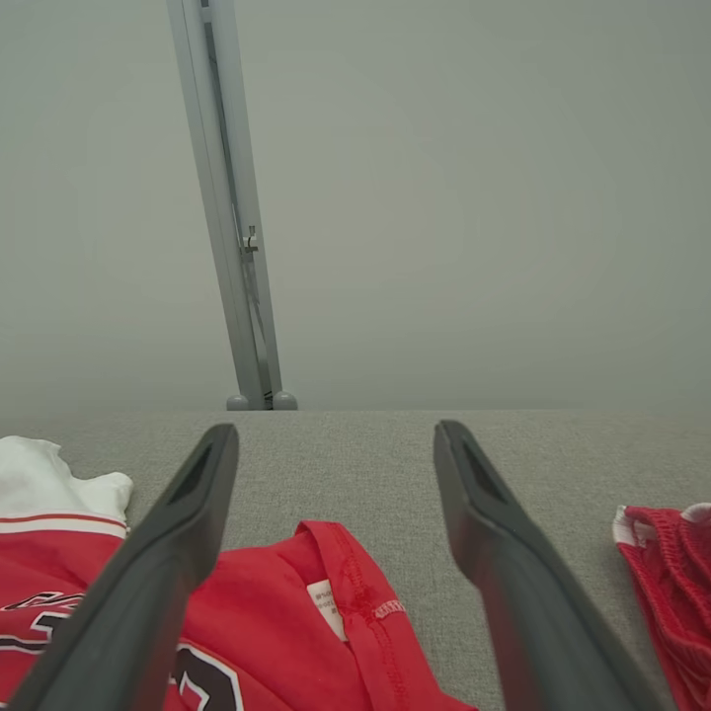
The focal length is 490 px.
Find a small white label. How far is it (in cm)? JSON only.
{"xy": [319, 591], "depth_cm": 24.3}
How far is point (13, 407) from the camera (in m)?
0.881
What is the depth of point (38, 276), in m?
0.748
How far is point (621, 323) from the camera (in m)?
0.661
